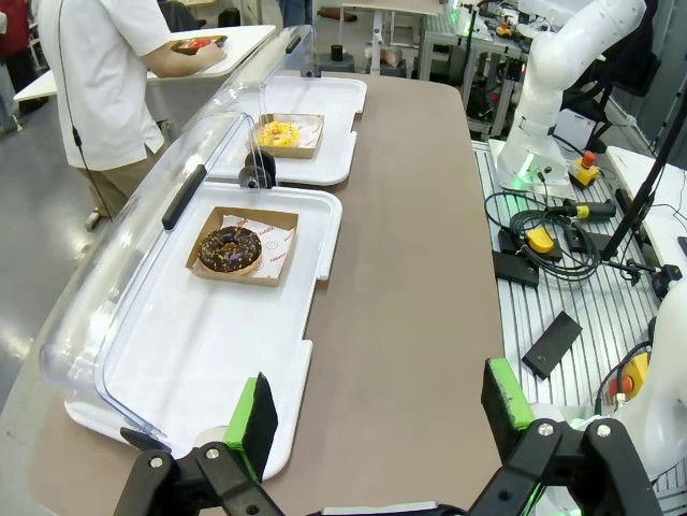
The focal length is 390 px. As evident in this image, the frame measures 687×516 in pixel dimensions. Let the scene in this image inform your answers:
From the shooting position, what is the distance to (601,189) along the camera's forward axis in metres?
0.950

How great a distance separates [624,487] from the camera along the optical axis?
0.061 metres

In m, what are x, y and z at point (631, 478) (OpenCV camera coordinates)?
(0.067, 0.050, 0.062)

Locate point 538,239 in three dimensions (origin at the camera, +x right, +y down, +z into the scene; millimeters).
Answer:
(429, -53, 780)

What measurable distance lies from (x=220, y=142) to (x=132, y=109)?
646 millimetres

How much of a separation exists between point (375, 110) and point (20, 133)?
3750mm

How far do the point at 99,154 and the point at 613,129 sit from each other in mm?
3785

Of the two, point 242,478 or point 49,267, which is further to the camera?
point 49,267

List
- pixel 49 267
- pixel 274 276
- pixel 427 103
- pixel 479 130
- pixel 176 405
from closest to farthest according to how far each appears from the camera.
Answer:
pixel 176 405 < pixel 274 276 < pixel 427 103 < pixel 49 267 < pixel 479 130

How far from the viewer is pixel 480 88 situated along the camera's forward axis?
2.567m

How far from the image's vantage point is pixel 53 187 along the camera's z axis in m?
2.099

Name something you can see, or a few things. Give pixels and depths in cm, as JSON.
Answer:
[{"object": "brown table", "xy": [403, 270], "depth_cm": 57.2}]

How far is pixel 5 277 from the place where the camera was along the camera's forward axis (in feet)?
5.276

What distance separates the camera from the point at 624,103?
3056 mm

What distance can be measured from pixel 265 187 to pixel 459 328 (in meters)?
0.386

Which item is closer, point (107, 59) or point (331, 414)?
point (331, 414)

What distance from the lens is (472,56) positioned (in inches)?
77.69

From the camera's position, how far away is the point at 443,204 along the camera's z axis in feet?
2.205
